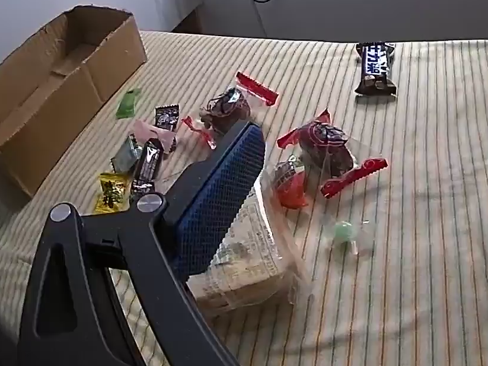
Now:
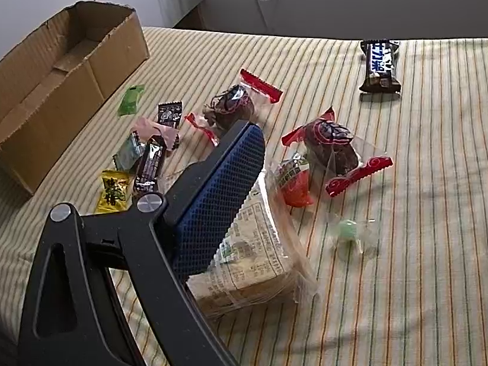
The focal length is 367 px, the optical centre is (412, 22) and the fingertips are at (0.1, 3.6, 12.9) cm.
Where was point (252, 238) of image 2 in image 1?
[247, 239]
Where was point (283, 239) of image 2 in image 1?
[278, 240]
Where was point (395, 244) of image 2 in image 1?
[390, 246]
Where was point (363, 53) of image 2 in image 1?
[359, 55]
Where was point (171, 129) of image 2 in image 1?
[168, 131]
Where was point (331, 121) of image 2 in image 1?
[326, 123]
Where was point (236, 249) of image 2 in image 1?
[231, 250]
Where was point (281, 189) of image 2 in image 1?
[277, 191]
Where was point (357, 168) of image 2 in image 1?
[352, 170]
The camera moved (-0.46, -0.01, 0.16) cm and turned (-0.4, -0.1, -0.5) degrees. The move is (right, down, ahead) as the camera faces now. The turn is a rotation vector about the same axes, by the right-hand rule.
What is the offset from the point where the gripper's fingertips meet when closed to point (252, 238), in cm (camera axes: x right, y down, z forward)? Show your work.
Same point in image 1: (247, 239)
Lens distortion: too large to triangulate
Depth by eye ≈ 17.5 cm
Right of the camera ≈ -9.5 cm
Down from the camera ≈ 12.8 cm
From the fingertips = (right, down, depth) − fingertips = (-9.5, 12.8, 17.5) − (0.1, 3.6, 12.9) = (-9.6, 9.2, 4.6) cm
Would the fingertips close on that exact spot? no
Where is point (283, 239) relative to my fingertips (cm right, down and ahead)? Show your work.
Same point in image 1: (278, 240)
Lens distortion: too large to triangulate
Depth by eye ≈ 18.3 cm
Right of the camera ≈ -7.8 cm
Down from the camera ≈ 13.1 cm
From the fingertips = (right, down, depth) − fingertips = (-7.8, 13.1, 18.3) − (0.1, 3.6, 12.9) = (-7.9, 9.5, 5.4) cm
Would the fingertips close on that exact spot? no
